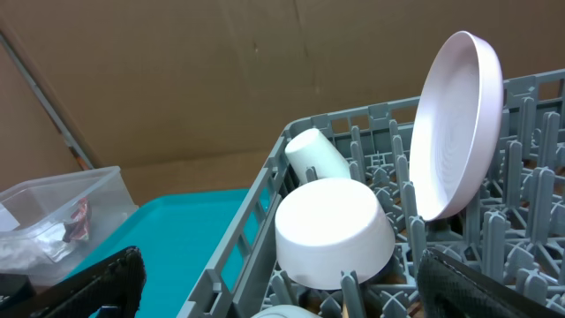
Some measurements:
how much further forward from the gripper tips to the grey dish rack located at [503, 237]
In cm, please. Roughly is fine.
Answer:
9 centimeters
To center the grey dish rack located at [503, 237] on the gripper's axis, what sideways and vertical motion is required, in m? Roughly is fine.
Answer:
right by 0.16 meters / down by 0.07 meters
